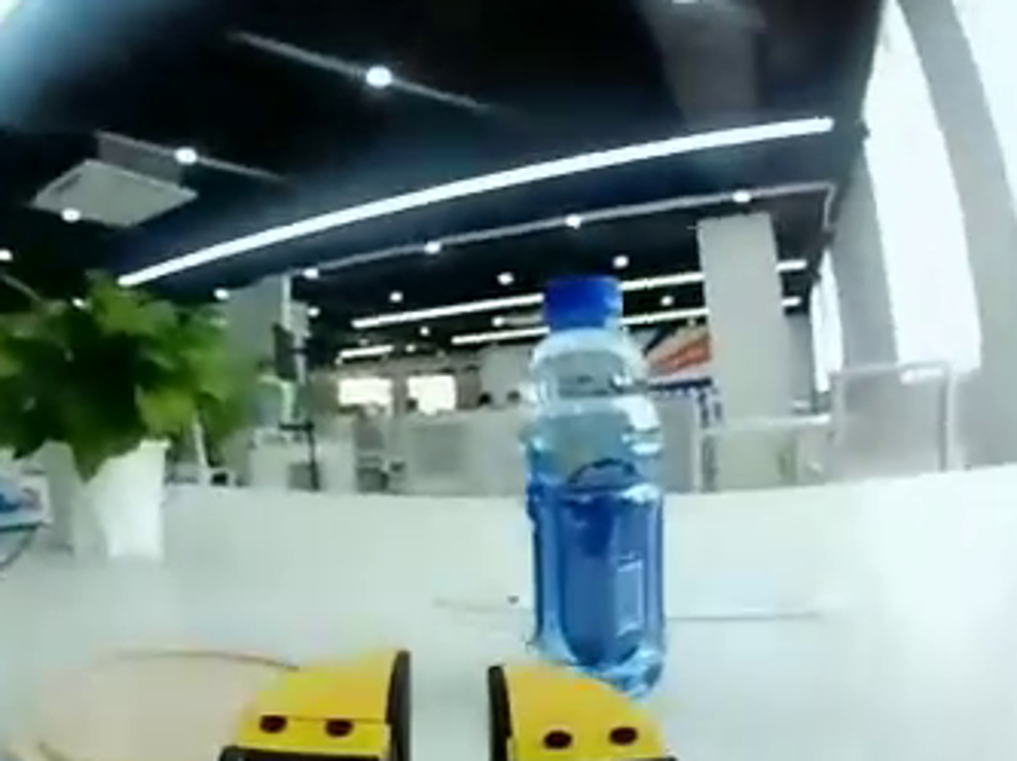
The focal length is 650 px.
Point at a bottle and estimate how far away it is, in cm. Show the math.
Location: (594, 429)
Edge pixels: (529, 485), (658, 485)
Apparent span = 658 - 529 = 129 px
Actual span ≈ 5.9 cm
Distance from the camera = focal length × actual span / apparent span = 650 × 5.9 / 129 = 29.7 cm
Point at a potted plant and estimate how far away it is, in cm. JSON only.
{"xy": [111, 371], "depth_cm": 59.3}
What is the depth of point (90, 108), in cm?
316.0
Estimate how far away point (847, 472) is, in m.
1.783
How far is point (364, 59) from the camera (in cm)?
313.0
